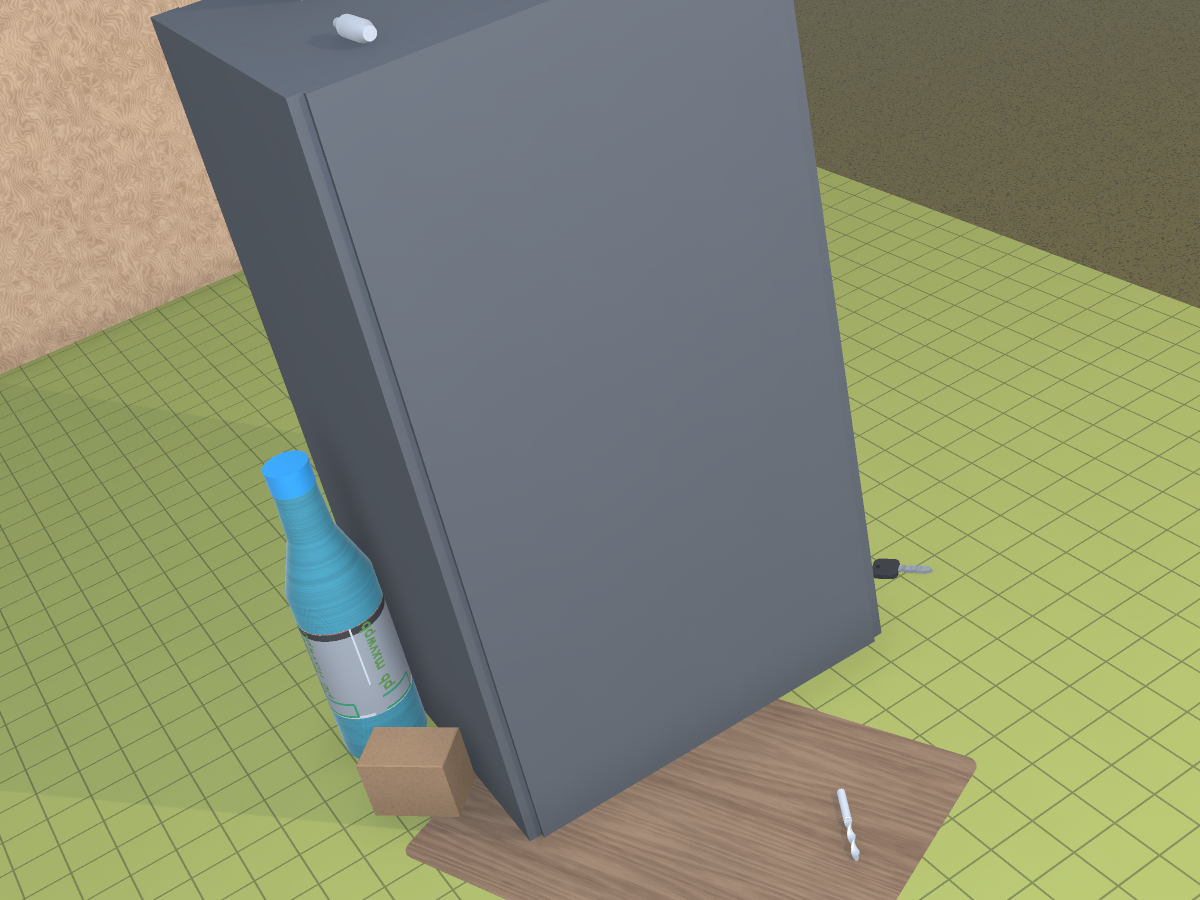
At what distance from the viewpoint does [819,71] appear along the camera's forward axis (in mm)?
3671

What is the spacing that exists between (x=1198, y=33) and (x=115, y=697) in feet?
9.759

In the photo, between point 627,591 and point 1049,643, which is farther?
point 1049,643

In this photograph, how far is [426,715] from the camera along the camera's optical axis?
1.109m

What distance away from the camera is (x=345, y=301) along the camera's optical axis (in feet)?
2.594

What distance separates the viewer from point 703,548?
0.960m

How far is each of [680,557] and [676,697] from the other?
0.103 metres

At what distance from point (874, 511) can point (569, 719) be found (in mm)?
354

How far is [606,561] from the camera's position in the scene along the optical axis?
0.924 meters

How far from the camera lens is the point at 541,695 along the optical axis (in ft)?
3.082

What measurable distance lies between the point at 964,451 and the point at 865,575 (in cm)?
24.0

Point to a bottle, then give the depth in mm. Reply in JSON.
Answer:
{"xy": [340, 611], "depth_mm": 1010}

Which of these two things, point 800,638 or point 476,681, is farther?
point 800,638

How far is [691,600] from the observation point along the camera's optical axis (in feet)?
3.190

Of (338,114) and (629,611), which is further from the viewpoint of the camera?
(629,611)

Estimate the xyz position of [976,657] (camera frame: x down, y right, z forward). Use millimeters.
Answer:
(139, 252, 1043)

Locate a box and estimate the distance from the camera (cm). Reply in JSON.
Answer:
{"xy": [416, 771], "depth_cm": 100.0}

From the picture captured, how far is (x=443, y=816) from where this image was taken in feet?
3.345

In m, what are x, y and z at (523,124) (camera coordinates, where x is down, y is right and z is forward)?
(-0.164, -0.039, 0.784)
